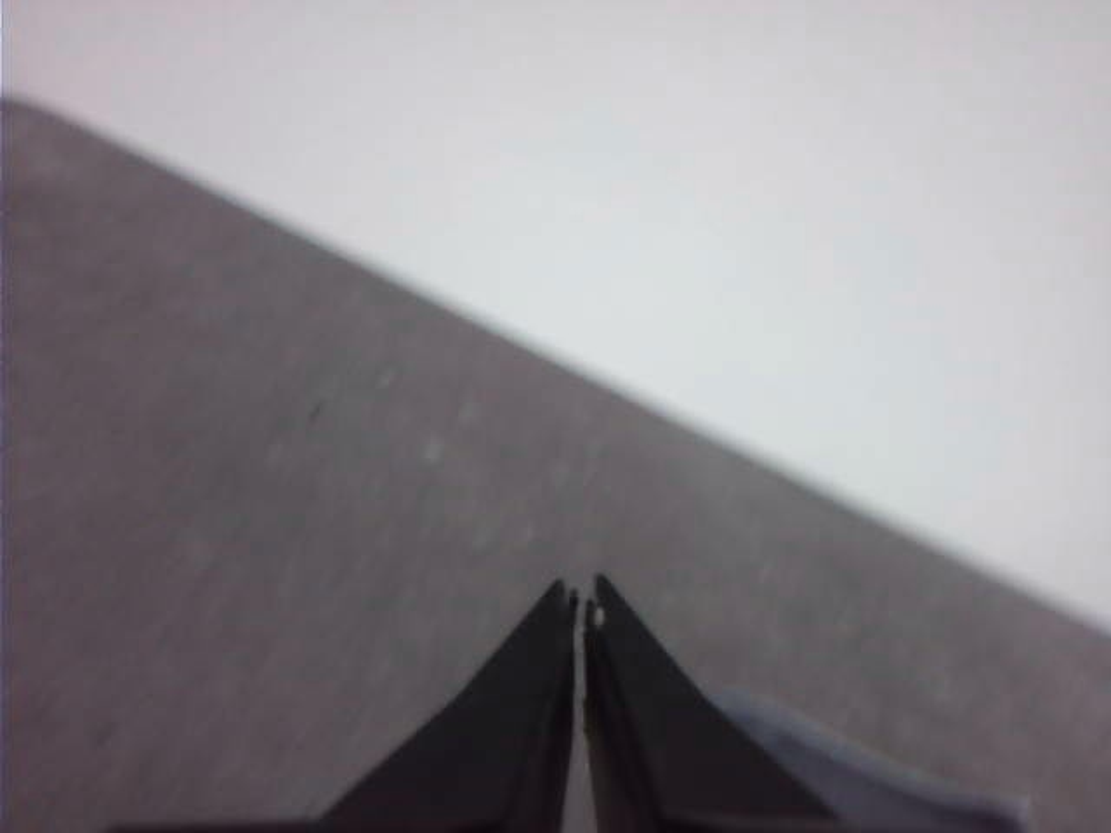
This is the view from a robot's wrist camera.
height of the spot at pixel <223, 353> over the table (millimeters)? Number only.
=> 0
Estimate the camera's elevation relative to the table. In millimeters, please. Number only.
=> 270
